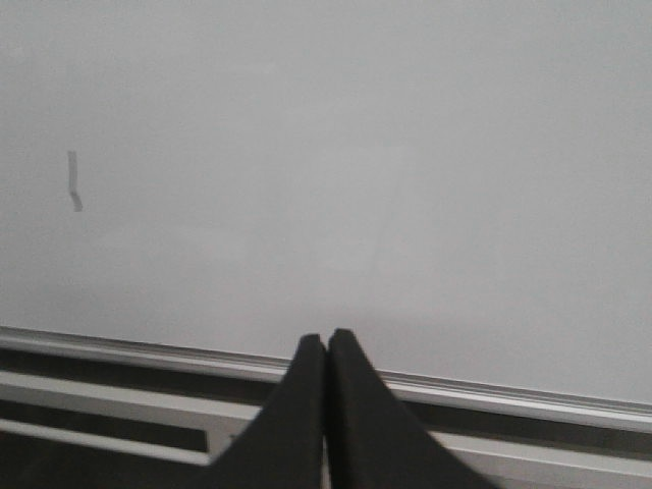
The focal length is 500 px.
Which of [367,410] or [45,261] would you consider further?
[45,261]

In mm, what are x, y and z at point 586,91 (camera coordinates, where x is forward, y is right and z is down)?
(252, 128, -72)

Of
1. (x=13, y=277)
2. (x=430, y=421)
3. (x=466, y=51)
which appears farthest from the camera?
(x=13, y=277)

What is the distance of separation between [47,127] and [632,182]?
352 mm

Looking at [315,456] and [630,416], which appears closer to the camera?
[315,456]

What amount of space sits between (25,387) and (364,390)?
17.70 inches

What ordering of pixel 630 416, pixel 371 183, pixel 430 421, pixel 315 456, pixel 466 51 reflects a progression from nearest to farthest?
pixel 315 456 → pixel 466 51 → pixel 371 183 → pixel 630 416 → pixel 430 421

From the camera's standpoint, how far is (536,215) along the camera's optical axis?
281 millimetres

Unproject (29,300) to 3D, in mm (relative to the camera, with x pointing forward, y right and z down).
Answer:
(396, -237, 52)

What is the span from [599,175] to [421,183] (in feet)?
0.303

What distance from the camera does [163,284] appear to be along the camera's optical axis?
0.359 metres

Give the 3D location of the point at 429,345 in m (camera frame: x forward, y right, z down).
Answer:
(0.329, 0.065, 0.074)

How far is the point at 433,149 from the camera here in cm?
27.9

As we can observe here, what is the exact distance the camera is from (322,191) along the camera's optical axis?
0.303 meters

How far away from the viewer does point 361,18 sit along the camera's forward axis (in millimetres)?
262

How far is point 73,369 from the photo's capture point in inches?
16.76

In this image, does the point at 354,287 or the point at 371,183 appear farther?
the point at 354,287

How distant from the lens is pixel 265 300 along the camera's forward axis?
34.4 centimetres

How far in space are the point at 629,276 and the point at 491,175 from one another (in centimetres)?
9.7

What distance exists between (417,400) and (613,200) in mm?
175

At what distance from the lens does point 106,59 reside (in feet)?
0.989

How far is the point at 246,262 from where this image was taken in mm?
336

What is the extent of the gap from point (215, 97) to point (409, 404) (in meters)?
0.244
